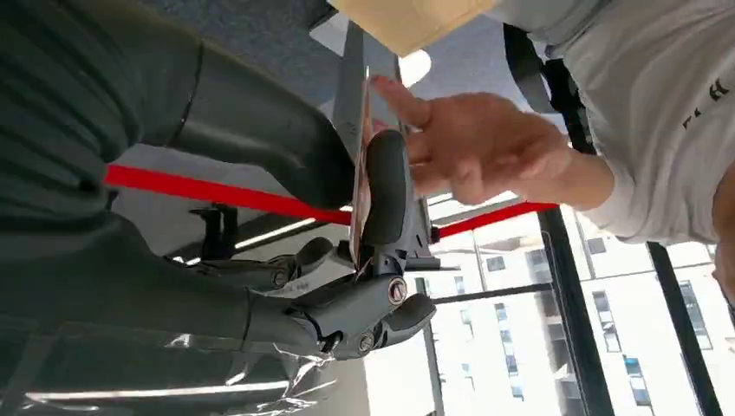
**Could you estimate how far pixel 313,74 is from the camera, in metres? Format: JSON**
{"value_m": 1.79}

**Pixel 576,53 closer than pixel 317,21? Format: JSON**
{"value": true}

**What distance separates pixel 574,294 from the camera, in metres? Format: JSON**
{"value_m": 2.84}

**How distant is pixel 313,74 from pixel 576,53, in metres? Format: JSON**
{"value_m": 1.29}

**Is pixel 351,53 nearer the camera than pixel 315,55 is? Format: JSON**
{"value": true}

**Can you tell if pixel 521,81 is more than 0.4 metres away from the camera? Format: JSON**
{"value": true}

